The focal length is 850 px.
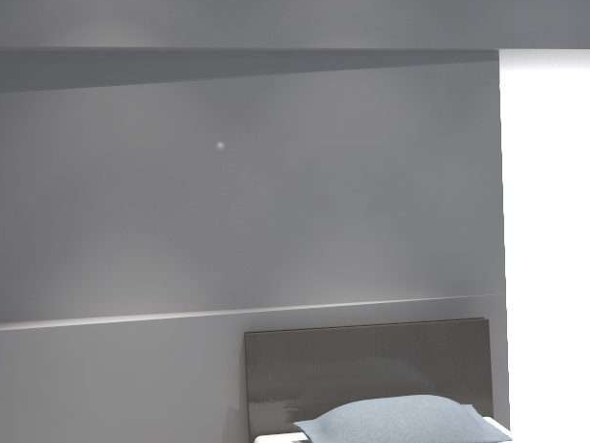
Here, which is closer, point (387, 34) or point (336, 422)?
point (336, 422)

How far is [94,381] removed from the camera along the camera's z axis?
3.42 meters

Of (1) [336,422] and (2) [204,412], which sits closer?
(1) [336,422]

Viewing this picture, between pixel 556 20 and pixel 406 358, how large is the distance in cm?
167

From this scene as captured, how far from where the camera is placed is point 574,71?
4.51 metres

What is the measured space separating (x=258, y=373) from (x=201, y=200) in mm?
769

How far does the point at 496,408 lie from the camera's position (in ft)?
12.5

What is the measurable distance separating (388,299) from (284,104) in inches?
37.9

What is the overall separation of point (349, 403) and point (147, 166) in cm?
130

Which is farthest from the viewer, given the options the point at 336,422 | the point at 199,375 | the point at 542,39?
the point at 542,39

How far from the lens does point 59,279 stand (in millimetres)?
3599

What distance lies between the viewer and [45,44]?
3489mm

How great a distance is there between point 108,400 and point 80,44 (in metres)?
1.42

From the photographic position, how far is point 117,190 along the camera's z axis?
11.9 feet

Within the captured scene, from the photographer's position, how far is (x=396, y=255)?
3.76 m

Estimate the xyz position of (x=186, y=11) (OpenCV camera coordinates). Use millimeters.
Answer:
(-443, -864, 3565)

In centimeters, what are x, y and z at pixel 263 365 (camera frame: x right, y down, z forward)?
(-12, 58, 347)

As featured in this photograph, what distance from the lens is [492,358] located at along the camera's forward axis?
380 cm

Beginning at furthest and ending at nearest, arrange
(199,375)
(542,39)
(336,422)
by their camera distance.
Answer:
(542,39) → (199,375) → (336,422)

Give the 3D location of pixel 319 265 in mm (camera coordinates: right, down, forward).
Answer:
(108, 193, 3718)

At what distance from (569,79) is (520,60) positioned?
0.87 m

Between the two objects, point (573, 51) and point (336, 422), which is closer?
point (336, 422)

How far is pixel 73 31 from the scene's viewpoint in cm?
350
